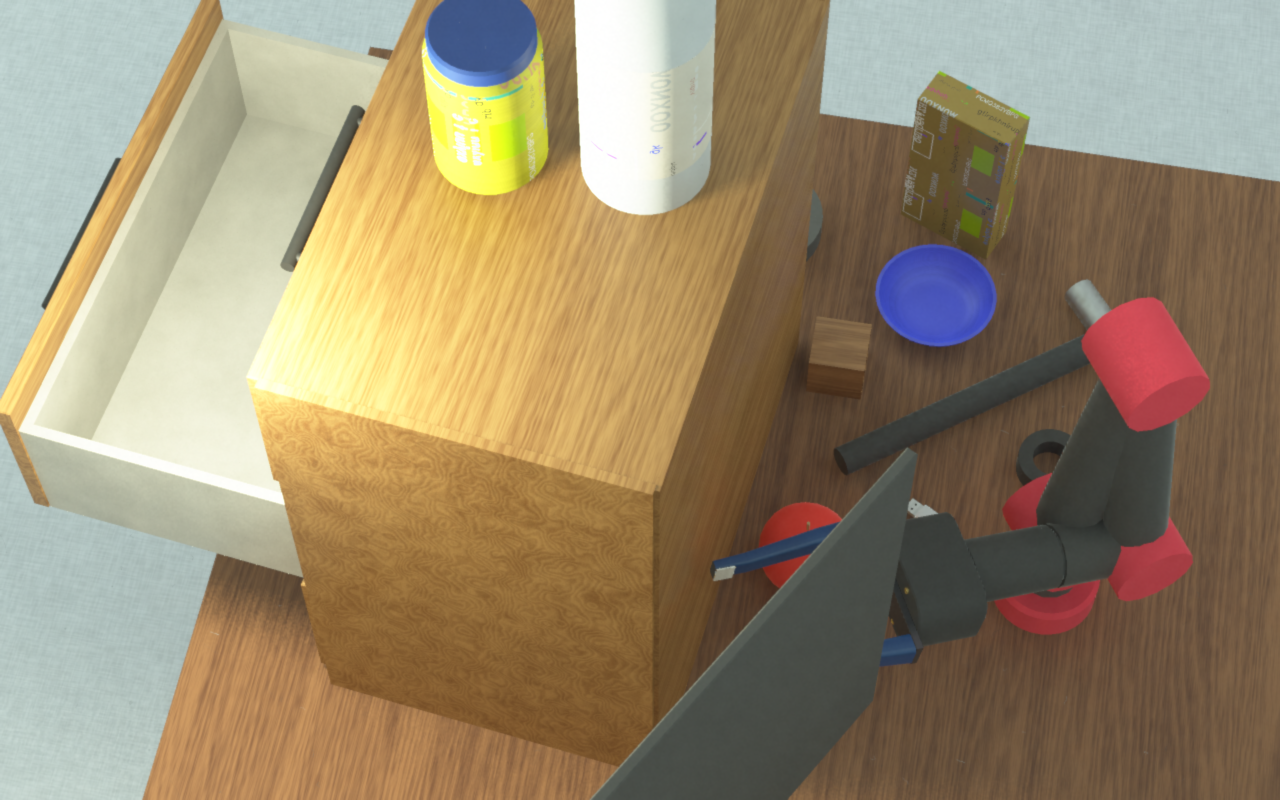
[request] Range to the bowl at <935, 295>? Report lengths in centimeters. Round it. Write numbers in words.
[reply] Two hundred twenty-six centimetres.
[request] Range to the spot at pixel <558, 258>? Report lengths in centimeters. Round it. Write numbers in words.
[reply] One hundred seventy-three centimetres.
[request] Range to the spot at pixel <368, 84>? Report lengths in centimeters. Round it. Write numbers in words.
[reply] Two hundred seven centimetres.
